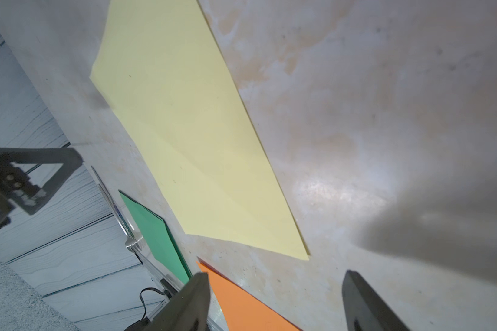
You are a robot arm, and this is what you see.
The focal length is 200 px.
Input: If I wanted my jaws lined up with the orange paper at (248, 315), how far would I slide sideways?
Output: 4 cm left
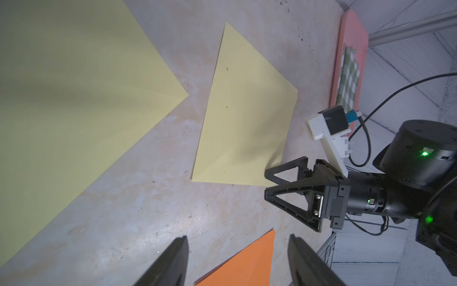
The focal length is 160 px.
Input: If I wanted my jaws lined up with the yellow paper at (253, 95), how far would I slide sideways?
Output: 3 cm right
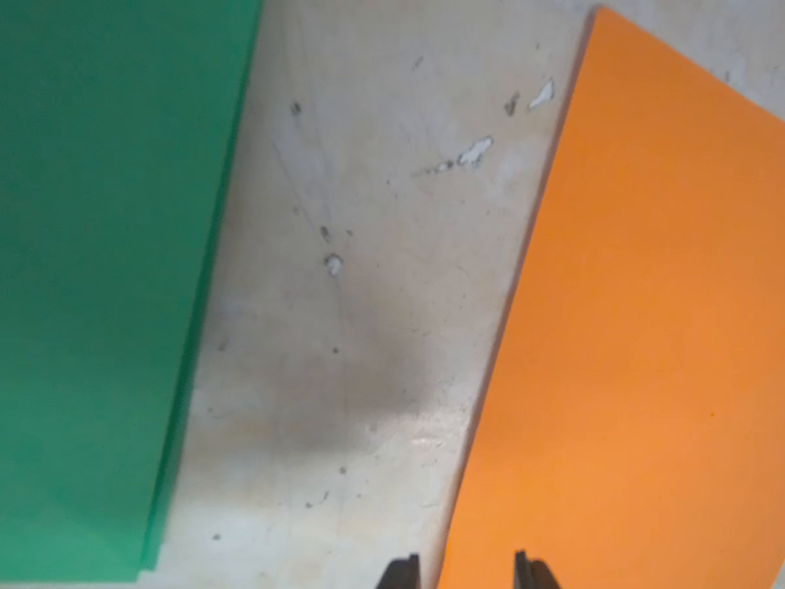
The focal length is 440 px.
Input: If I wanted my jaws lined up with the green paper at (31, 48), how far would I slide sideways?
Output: 7 cm left
